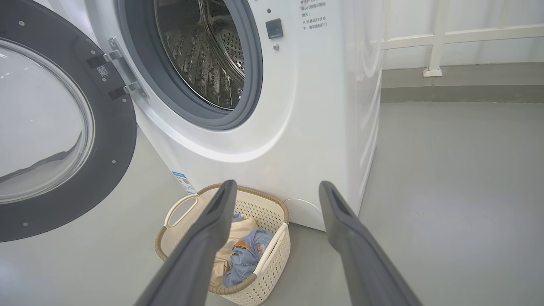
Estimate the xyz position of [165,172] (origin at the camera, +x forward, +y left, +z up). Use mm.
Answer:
(1032, 524, -11)

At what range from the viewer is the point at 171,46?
53.1 cm

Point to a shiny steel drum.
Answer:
(203, 55)

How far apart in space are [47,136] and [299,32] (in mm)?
544

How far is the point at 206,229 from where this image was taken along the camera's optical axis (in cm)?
7.9

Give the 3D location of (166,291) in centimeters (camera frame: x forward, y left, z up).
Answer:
(5.8, 2.9, -3.4)

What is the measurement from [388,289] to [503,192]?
72.4 centimetres

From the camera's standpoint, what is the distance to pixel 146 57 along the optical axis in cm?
47.5

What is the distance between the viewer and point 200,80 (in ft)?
1.906

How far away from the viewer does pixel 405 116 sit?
873 mm

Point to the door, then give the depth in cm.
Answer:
(114, 140), 51.1 cm

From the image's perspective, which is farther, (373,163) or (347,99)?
(373,163)

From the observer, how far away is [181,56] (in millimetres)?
557

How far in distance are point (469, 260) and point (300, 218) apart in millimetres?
368

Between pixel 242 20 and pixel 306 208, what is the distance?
0.392 meters

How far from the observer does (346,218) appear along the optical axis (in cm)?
8.1

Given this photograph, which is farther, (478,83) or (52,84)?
(478,83)

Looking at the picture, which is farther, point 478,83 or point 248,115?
point 478,83

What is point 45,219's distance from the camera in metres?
0.458
